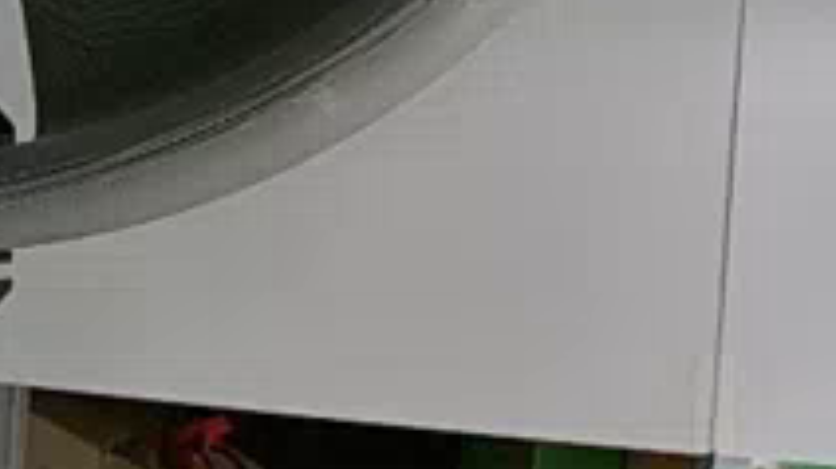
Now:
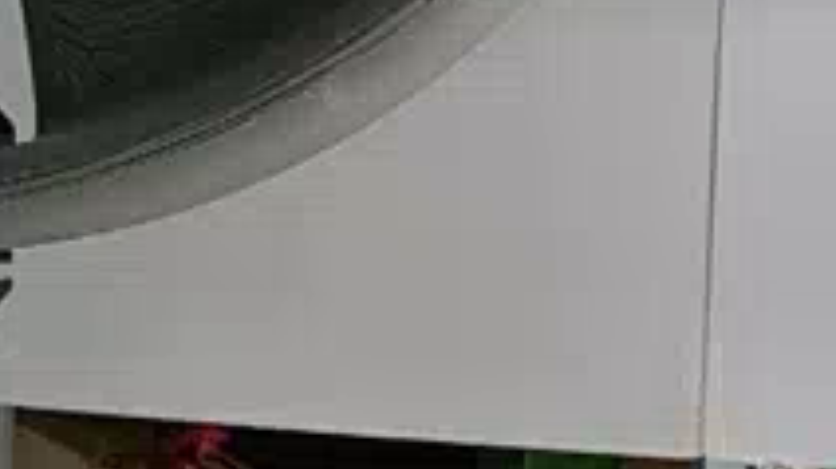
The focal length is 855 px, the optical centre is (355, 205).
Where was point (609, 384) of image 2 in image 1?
[625, 381]
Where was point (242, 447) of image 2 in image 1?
[244, 440]
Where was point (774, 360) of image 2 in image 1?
[780, 363]
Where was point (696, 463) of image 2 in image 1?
[705, 459]
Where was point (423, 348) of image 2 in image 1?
[450, 343]
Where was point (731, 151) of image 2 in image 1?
[745, 165]
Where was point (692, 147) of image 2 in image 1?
[708, 161]
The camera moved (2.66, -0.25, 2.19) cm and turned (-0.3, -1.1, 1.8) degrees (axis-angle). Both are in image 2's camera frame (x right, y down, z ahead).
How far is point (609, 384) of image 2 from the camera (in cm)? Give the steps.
Match in image 1: (625, 381)
Lens distortion: small
Without the rotation = (625, 381) rotated by (0.3, 1.1, -1.8) degrees = (648, 369)
Shift in x = 648 - 609 = 39 px
Pixels from centre = 648 - 355 = 293 px
Depth = (focal length * move right - pixels from centre * move ahead) / shift = (855 * 2.66 - 293 * 2.19) / 39 = (2274.3 - 641.67) / 39 = 1632.63 / 39 = 41.9 cm
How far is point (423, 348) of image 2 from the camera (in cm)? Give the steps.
Match in image 1: (450, 343)
Lens distortion: small
Without the rotation = (450, 343) rotated by (0.3, 1.1, -1.8) degrees = (471, 335)
Shift in x = 471 - 423 = 48 px
Pixels from centre = 471 - 355 = 116 px
Depth = (focal length * move right - pixels from centre * move ahead) / shift = (855 * 2.66 - 116 * 2.19) / 48 = (2274.3 - 254.04) / 48 = 2020.26 / 48 = 42.1 cm
